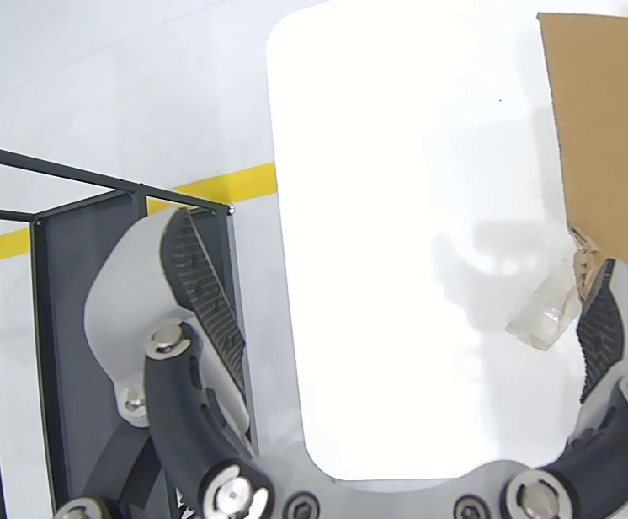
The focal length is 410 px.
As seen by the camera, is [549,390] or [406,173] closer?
[549,390]

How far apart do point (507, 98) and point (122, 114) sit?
1.45m

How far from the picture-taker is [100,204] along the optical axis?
1076 millimetres

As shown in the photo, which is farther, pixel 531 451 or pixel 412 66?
pixel 412 66

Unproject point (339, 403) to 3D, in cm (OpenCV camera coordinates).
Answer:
(3.0, 16.7, 48.1)

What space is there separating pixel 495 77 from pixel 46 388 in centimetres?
122.0

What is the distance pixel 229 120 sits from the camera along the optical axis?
1.31 metres

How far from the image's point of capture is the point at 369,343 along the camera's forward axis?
469 millimetres

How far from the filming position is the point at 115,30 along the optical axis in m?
1.54

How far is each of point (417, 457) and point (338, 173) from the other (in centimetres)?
33.8

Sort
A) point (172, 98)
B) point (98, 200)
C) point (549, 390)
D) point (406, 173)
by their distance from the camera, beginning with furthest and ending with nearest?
point (172, 98)
point (98, 200)
point (406, 173)
point (549, 390)

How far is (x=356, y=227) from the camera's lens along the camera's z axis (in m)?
0.48

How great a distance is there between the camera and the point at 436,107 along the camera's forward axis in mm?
447

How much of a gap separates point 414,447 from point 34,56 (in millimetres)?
2075

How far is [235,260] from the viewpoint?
4.228 feet

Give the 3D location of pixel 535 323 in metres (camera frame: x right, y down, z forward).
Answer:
(0.232, 0.069, 0.397)

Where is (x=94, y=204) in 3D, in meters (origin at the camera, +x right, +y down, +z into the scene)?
(-0.542, -0.138, 1.075)

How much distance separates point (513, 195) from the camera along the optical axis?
1.346 feet

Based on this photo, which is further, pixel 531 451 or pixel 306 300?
pixel 306 300

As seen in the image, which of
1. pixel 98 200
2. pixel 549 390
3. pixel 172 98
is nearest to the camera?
pixel 549 390

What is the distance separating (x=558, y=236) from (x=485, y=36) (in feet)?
0.81

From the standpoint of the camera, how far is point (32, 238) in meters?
1.13

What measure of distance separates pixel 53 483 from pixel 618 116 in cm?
133.9
